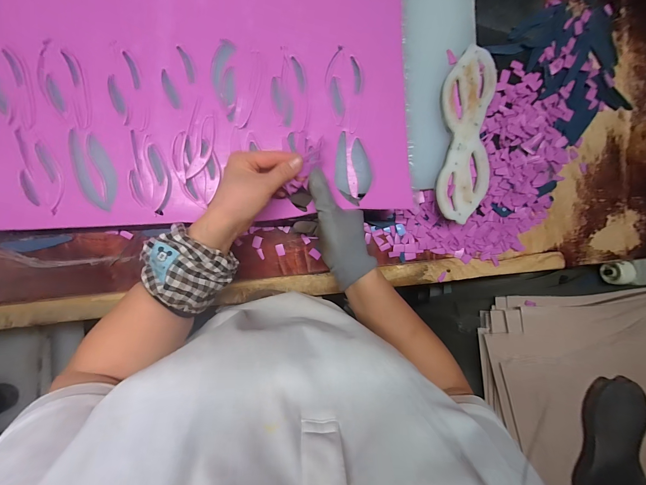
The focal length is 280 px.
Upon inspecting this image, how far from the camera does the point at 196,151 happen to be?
1.216 feet

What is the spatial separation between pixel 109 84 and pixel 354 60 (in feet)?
1.041

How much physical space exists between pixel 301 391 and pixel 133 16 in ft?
1.574

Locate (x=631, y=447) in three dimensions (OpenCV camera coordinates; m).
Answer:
(0.506, 0.336, 0.462)

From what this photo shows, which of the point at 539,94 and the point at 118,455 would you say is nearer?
the point at 118,455

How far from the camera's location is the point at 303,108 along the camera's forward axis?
0.374 m

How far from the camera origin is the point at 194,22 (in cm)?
35.8

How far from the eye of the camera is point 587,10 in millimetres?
412

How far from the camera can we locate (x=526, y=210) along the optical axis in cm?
43.1

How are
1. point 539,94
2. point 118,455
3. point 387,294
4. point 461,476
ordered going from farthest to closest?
point 539,94 > point 387,294 > point 461,476 > point 118,455

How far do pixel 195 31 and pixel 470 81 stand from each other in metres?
0.358

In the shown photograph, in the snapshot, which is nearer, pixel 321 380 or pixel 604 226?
pixel 321 380

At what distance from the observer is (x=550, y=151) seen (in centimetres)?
42.6

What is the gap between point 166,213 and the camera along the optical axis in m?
0.377

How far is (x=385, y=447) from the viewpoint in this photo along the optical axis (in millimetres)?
193

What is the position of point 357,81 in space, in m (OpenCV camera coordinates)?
(0.046, -0.215, 0.377)

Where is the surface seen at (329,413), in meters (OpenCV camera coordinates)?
(0.005, 0.125, 0.206)

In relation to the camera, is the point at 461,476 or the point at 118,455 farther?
the point at 461,476

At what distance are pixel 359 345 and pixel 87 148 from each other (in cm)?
41.5

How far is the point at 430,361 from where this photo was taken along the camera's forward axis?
1.098 ft

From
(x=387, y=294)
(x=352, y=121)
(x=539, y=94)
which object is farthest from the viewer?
(x=539, y=94)

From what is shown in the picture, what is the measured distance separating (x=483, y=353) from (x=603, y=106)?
45.1cm

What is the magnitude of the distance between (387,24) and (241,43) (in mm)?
194
